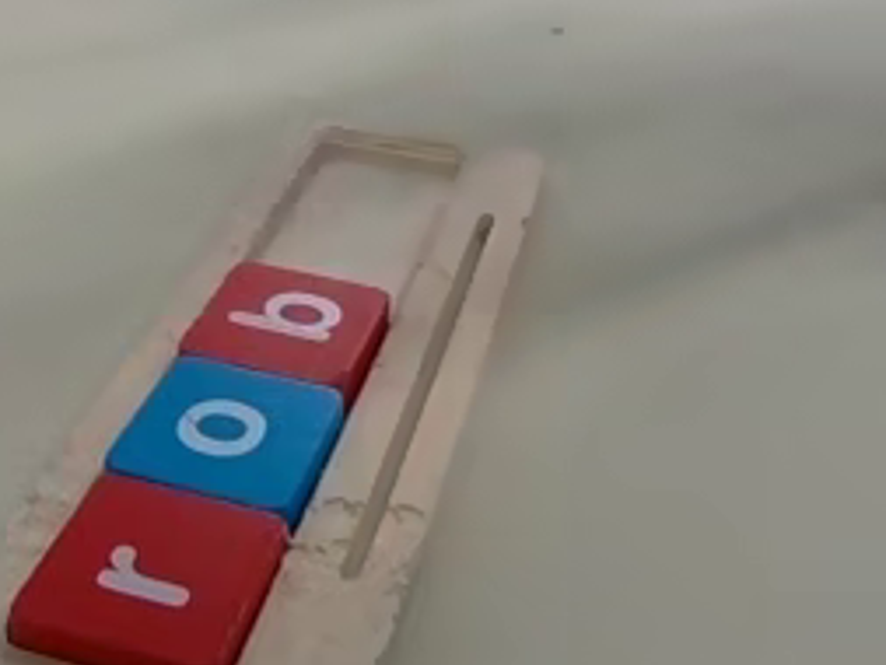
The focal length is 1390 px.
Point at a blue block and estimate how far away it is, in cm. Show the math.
Pixel: (229, 435)
Opposite edges: (142, 407), (323, 461)
Size in the image = sqrt((323 - 142)^2 + (461 - 407)^2) = 189 px
Physical size ≈ 3.4 cm
Depth = focal length * physical size / size in the image = 1390 * 3.4 / 189 = 25.0 cm
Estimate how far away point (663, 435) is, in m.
0.272
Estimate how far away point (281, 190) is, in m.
0.338
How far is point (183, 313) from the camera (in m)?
0.290
